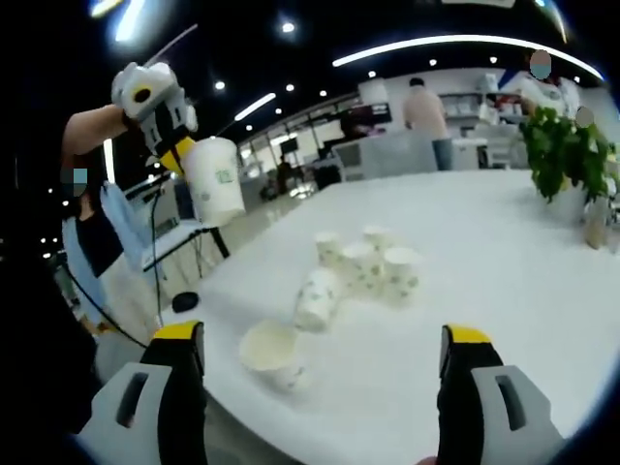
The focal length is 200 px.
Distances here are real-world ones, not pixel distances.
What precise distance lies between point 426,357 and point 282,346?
0.173 meters

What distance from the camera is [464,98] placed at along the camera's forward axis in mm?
2928

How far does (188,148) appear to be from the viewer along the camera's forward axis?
0.622 feet

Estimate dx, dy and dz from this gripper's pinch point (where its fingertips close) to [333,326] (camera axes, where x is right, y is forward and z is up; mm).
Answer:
(9, 166, -84)

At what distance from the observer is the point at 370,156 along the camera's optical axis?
1148 mm

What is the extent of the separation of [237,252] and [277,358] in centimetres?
59.5

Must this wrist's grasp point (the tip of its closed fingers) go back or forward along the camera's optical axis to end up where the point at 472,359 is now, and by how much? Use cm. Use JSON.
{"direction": "back", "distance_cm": 6.6}

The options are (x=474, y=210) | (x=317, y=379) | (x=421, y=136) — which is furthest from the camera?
(x=421, y=136)

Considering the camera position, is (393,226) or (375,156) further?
(375,156)

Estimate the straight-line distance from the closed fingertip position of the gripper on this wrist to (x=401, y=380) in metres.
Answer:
0.148

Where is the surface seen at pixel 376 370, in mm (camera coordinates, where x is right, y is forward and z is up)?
(68, 205, -164)

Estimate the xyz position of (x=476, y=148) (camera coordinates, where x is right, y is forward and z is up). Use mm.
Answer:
(1961, 1871, 1107)

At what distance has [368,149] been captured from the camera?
3.744 ft

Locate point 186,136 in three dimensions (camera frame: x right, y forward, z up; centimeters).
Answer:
(-16.3, 18.9, 12.2)

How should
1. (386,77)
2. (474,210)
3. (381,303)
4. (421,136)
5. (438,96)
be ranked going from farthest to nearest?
(386,77) > (438,96) > (421,136) > (474,210) > (381,303)

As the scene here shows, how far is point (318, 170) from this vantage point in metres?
4.635

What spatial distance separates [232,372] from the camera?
24.5cm

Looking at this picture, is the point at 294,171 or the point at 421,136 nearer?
the point at 421,136

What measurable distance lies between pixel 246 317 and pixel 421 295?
32.4 cm

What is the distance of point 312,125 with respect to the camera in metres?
5.013

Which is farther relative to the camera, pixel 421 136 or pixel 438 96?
pixel 438 96

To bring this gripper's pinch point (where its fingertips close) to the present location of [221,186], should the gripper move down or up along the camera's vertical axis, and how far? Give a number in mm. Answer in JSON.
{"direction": "up", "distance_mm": 104}

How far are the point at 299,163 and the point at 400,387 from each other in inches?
215.70

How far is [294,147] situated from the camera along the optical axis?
179.91 inches

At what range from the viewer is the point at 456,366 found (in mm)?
62

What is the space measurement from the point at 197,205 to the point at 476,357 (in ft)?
0.810

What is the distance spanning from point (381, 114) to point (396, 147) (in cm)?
204.0
